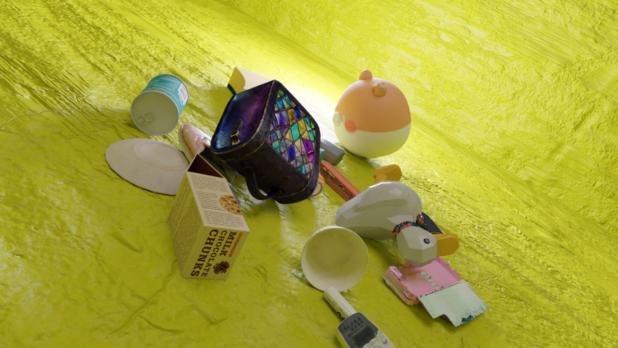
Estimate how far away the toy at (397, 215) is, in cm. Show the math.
Edges: (374, 172), (457, 249)
Actual size ≈ 24.8 cm
Size in pixels = √((457 - 374)² + (249 - 172)²) = 113 px
Focal length ≈ 440 px
Distance = focal length × actual size / size in pixels = 440 × 24.8 / 113 = 96.6 cm
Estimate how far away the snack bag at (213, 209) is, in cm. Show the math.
Edges: (200, 154), (200, 278)
Actual size ≈ 19.8 cm
Size in pixels = 278 - 154 = 124 px
Distance = focal length × actual size / size in pixels = 440 × 19.8 / 124 = 70.3 cm
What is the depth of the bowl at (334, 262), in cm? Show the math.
Edges: (301, 259), (368, 259)
Actual size ≈ 11.8 cm
Size in pixels = 368 - 301 = 67 px
Distance = focal length × actual size / size in pixels = 440 × 11.8 / 67 = 77.5 cm
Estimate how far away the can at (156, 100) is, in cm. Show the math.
Edges: (174, 75), (145, 133)
Actual size ≈ 14.5 cm
Size in pixels = √((174 - 145)² + (133 - 75)²) = 65 px
Distance = focal length × actual size / size in pixels = 440 × 14.5 / 65 = 98.2 cm
